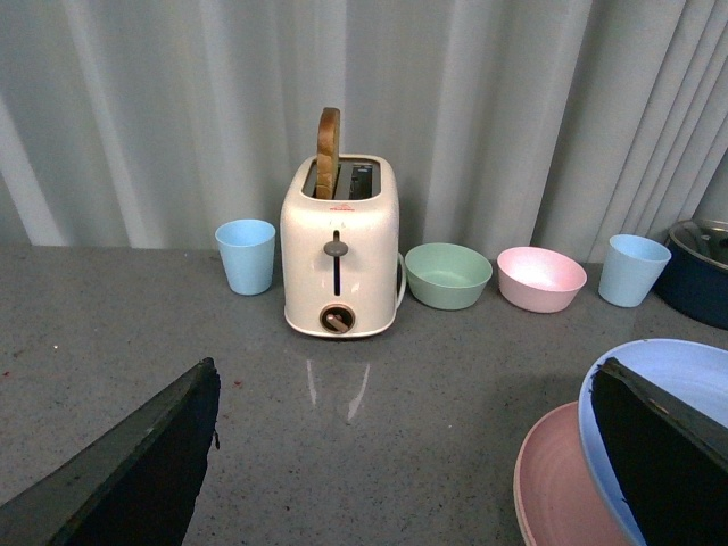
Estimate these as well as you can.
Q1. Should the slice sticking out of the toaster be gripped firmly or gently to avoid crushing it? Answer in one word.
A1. Gently

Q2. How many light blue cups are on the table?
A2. Two cups

Q3. How should the TCP move, along its own three axes, to reach the blue plate at 671,377 in metres? Digits only. Count right and up and forward as positive.
A3. 0.231, -0.171, 0.187

Q4. How much approach distance remains between the fingertips and the pink plate at 557,479 in metres? Digits only.
A4. 0.169

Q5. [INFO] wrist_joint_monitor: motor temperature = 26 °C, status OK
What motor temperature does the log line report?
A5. The log line reports a motor temperature of 26 °C.

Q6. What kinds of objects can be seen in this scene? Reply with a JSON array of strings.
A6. ["toaster", "bread", "cup", "bowl", "plate", "pot", "curtain", "table"]

Q7. Looking through the gripper camera, what's the vertical distance between the gripper's aim line and the pink plate at 557,479 in metres? Digits only. Count up as positive.
A7. -0.269

